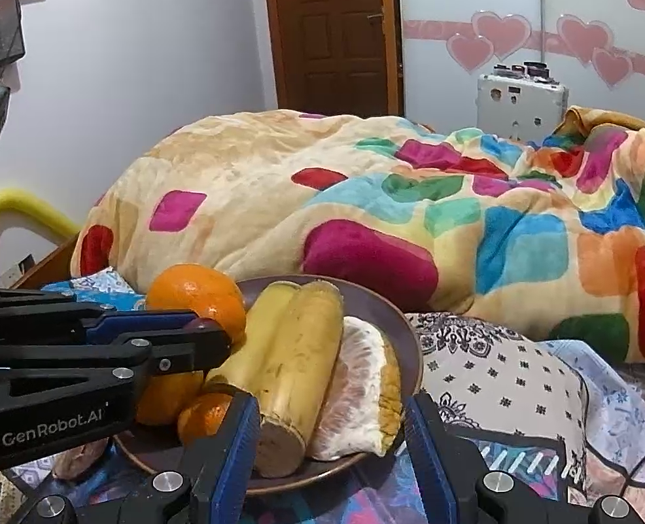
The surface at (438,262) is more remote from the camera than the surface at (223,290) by 194 mm.
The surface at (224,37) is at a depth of 2157 mm.
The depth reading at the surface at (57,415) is 82 mm.
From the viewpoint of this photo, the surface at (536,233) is 461 mm away.
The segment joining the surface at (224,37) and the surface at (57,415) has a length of 2571 mm.
